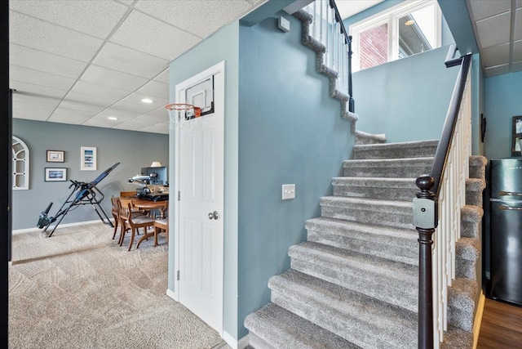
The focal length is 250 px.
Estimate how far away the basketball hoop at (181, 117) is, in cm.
245.8
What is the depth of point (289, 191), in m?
2.235
